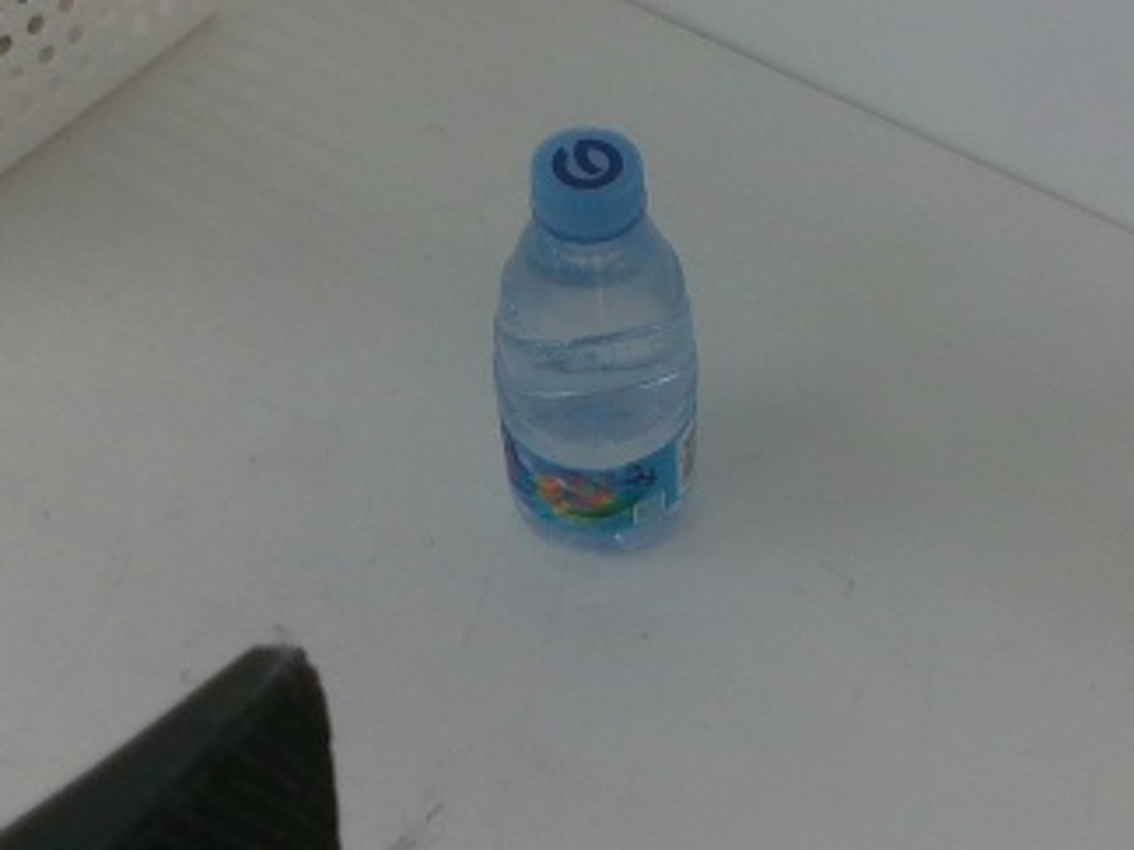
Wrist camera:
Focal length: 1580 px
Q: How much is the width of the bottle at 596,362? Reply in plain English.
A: roughly 6.1 centimeters
